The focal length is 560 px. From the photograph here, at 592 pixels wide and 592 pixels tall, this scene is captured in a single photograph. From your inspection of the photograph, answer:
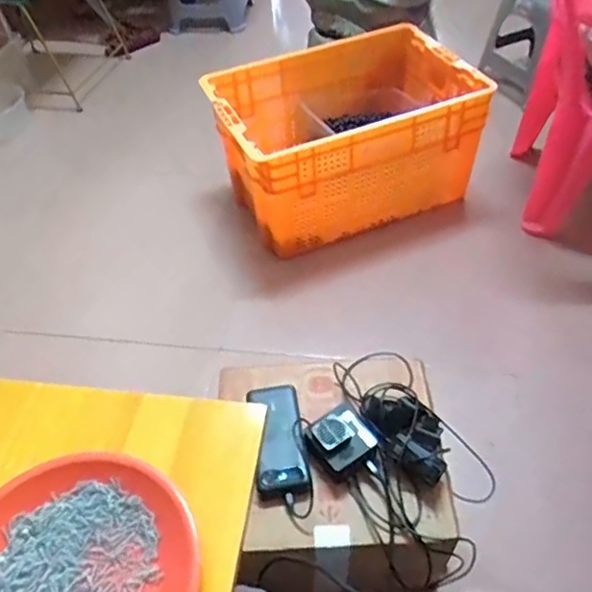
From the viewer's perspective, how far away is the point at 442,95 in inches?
56.00

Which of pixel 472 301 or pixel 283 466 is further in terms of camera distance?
pixel 472 301

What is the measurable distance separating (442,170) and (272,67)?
0.500m

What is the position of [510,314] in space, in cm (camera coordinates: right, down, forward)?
(51.4, 4.5, 135.0)

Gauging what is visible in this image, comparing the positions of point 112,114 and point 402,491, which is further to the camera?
point 112,114

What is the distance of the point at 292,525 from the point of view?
0.718m

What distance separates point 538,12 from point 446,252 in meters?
0.804

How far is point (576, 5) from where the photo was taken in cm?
108.2

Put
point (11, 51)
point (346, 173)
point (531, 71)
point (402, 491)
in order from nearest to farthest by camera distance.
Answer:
point (402, 491) < point (346, 173) < point (531, 71) < point (11, 51)

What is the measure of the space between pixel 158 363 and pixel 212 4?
5.730ft

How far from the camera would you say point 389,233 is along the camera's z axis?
140.9 centimetres

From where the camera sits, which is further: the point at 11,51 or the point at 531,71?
the point at 11,51

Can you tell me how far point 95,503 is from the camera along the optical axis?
0.465 metres

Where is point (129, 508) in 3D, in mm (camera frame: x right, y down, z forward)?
(-136, 174, 461)

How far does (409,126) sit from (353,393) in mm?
663

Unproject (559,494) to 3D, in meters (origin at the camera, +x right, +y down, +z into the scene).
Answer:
(0.490, 0.369, 1.048)

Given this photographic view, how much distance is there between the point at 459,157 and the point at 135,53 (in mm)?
1498

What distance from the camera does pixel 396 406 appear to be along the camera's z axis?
774mm

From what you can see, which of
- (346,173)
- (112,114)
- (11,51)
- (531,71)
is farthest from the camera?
(112,114)

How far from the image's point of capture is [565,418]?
103.4 cm

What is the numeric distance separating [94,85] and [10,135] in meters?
0.377

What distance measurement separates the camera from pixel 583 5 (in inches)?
41.47

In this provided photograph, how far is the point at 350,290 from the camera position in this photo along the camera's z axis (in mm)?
1450
